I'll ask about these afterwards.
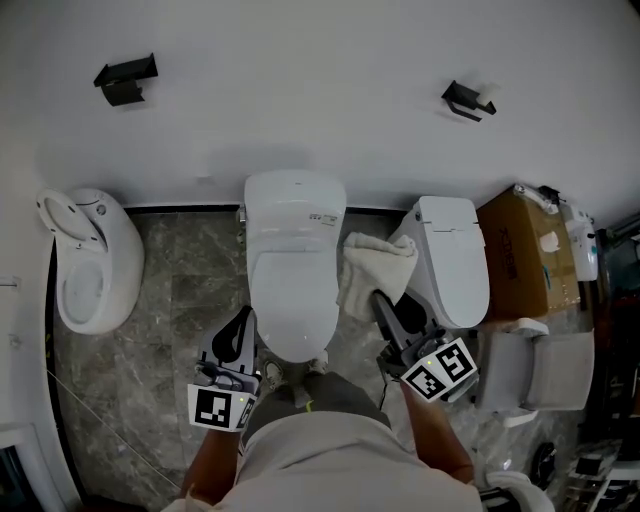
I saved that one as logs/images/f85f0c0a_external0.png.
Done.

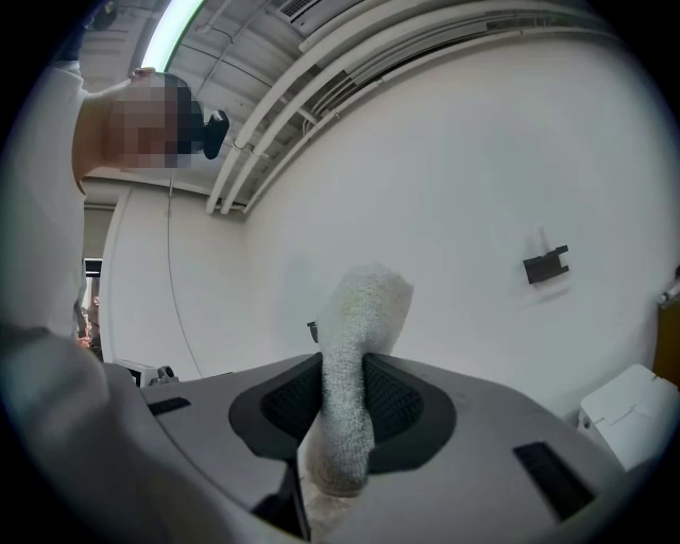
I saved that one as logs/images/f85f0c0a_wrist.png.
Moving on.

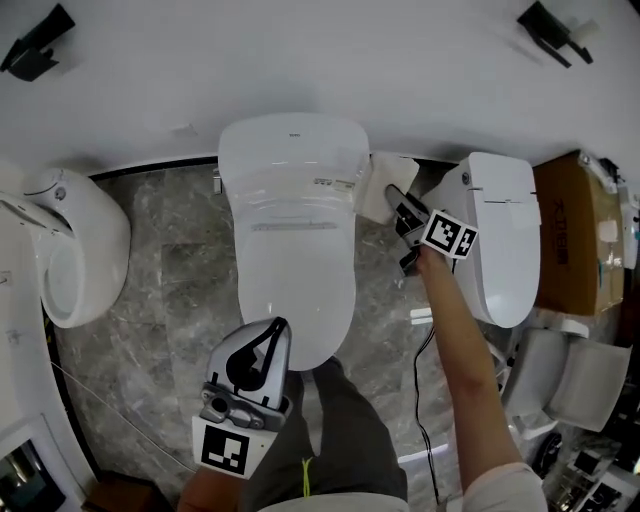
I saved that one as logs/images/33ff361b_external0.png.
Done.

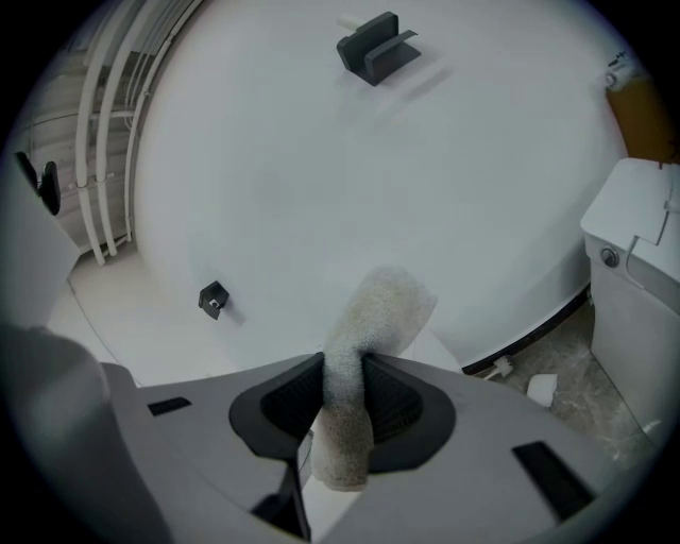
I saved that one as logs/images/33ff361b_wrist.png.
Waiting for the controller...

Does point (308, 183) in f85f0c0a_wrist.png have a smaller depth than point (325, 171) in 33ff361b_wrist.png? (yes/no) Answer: No
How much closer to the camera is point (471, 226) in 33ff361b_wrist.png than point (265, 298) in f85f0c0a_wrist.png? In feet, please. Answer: 4.0 feet
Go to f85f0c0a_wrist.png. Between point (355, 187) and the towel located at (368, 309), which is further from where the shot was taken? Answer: Point (355, 187)
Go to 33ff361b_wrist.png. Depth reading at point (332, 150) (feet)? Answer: 1.2 feet
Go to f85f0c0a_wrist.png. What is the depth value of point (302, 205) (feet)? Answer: 4.2 feet
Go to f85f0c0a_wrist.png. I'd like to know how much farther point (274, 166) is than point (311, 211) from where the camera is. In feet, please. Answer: 1.5 feet
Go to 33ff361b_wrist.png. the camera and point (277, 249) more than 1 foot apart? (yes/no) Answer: Yes
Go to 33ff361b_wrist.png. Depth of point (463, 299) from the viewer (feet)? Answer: 1.4 feet
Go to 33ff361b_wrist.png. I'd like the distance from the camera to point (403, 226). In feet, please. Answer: 1.3 feet
